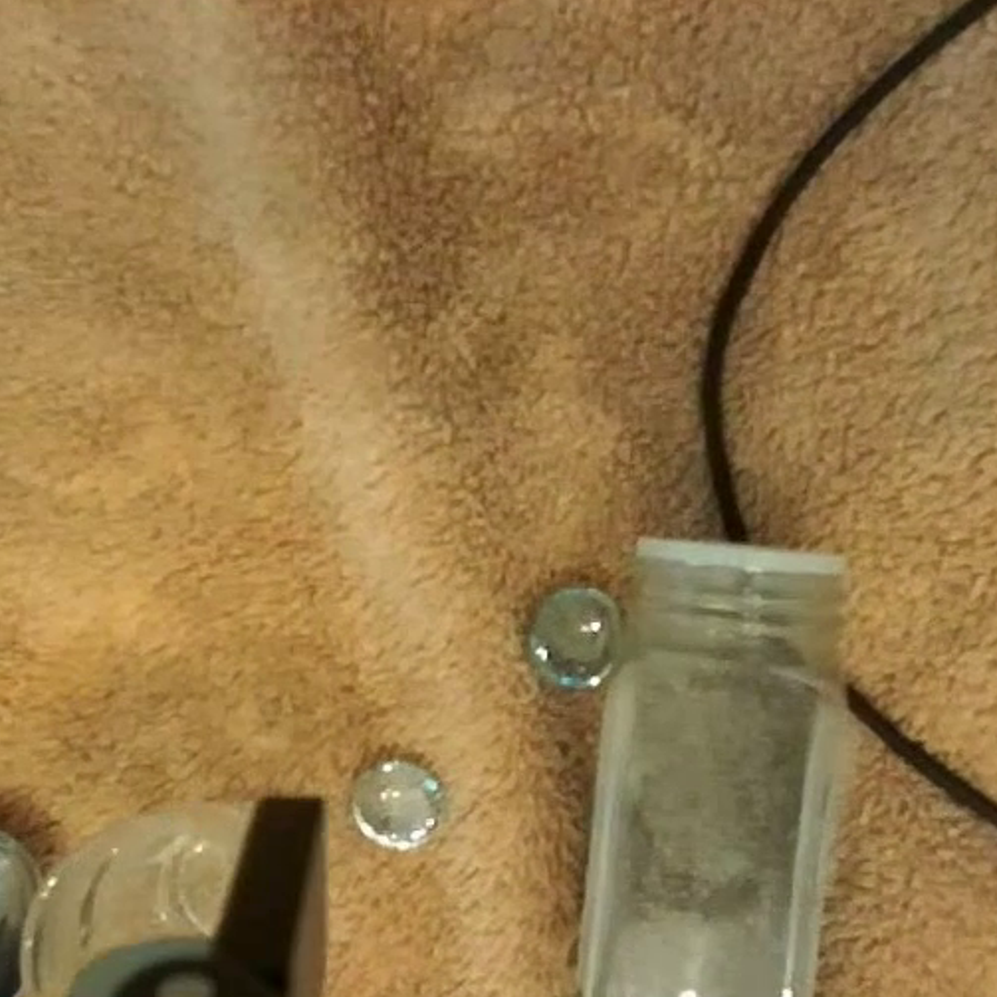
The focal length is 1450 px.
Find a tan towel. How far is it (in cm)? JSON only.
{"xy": [129, 306], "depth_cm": 30.5}
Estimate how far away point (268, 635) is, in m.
0.309
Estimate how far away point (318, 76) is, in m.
0.294
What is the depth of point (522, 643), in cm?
30.1
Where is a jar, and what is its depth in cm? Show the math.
Location: (718, 785)
Endpoints: (594, 816), (832, 842)
Size in the image = √((832 - 594)² + (842 - 816)²) = 239 px
Real size ≈ 4.3 cm
Distance = focal length × real size / size in the image = 1450 × 4.3 / 239 = 26.1 cm
